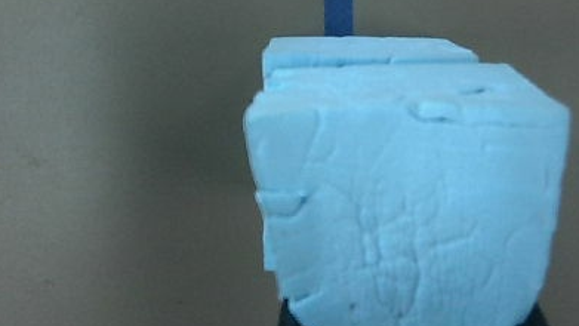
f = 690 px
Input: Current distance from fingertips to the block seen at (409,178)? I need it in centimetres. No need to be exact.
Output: 4 centimetres
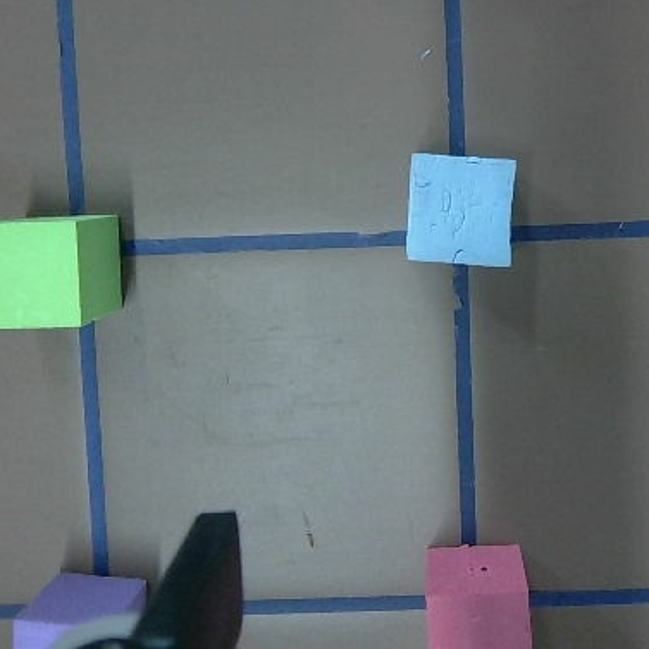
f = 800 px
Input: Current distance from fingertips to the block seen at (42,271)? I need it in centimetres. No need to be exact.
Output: 38 centimetres
